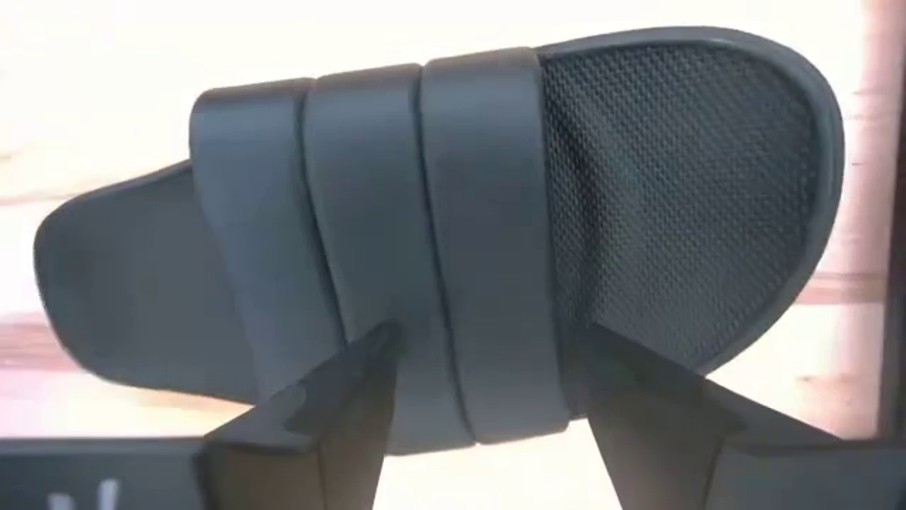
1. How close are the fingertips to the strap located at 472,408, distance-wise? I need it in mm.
23 mm.
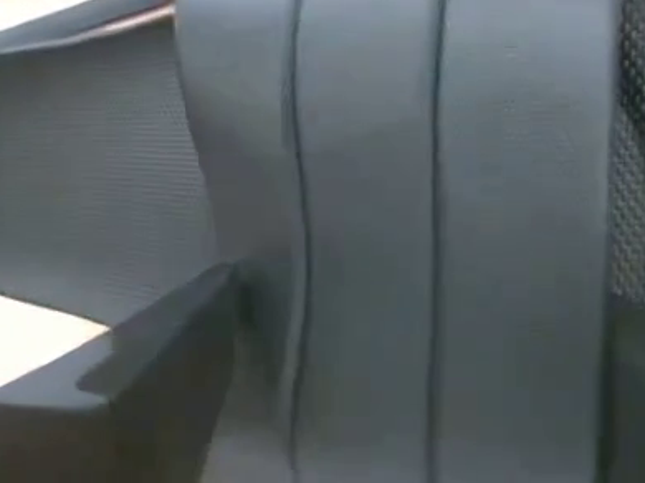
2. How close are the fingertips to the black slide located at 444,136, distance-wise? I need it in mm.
35 mm.
